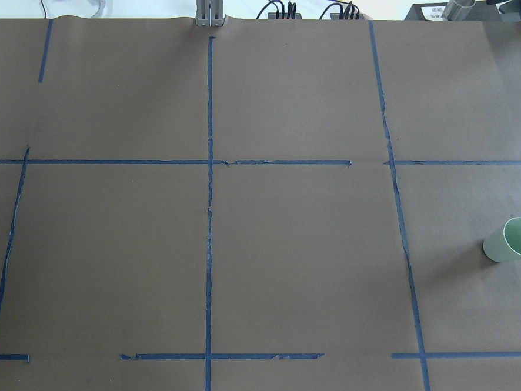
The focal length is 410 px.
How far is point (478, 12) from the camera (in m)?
1.09
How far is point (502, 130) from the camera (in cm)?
93.3
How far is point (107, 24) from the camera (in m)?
1.03
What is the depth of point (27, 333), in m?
0.77
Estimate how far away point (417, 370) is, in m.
0.75
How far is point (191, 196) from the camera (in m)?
0.86
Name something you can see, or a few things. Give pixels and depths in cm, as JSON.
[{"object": "green plastic cup", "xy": [495, 248], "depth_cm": 79.0}, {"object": "small metal cup", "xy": [453, 11], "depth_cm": 107.7}, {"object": "aluminium frame post", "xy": [209, 13], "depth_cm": 99.0}]
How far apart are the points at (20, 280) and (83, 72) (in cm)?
50.2
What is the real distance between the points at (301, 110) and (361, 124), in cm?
13.9
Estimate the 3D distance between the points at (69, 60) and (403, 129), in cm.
79.6
